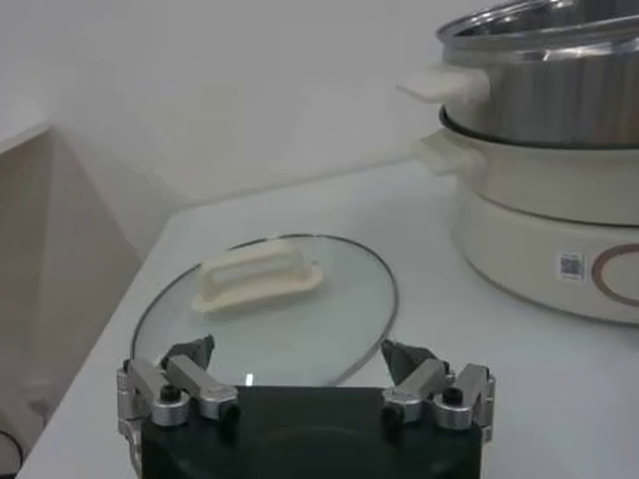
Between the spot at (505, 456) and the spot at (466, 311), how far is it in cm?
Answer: 13.6 cm.
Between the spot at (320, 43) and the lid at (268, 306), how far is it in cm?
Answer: 42.5 cm.
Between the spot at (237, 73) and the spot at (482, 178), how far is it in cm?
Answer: 46.1 cm.
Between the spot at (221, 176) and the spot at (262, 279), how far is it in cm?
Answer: 36.2 cm.
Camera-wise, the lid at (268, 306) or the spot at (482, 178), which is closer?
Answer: The spot at (482, 178).
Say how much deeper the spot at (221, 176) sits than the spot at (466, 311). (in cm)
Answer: 35.1 cm.
